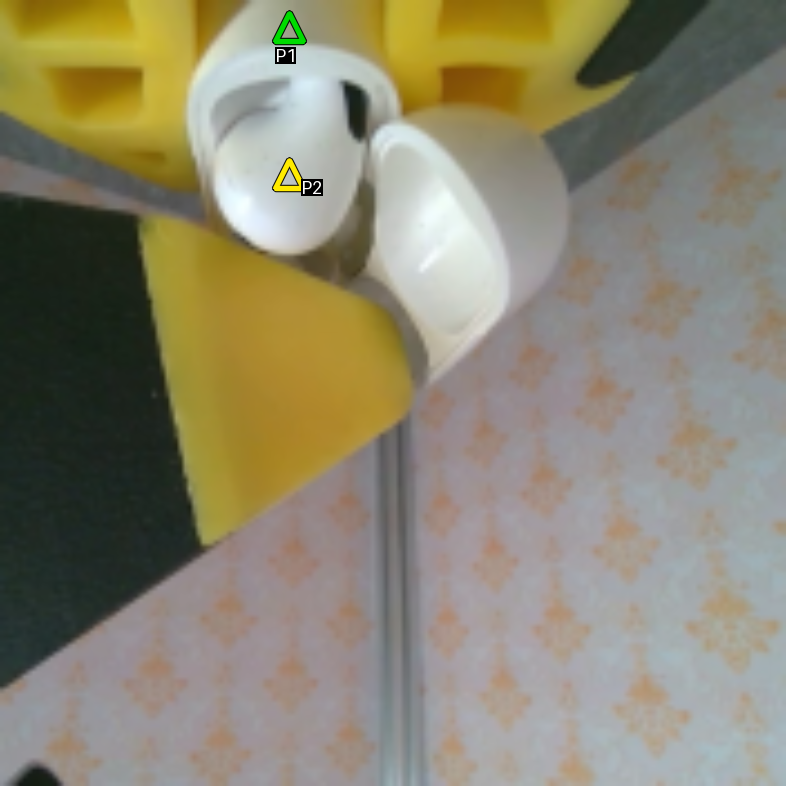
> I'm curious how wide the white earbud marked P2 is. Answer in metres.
0.016 metres.
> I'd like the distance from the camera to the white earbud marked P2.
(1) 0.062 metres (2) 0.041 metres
(1)
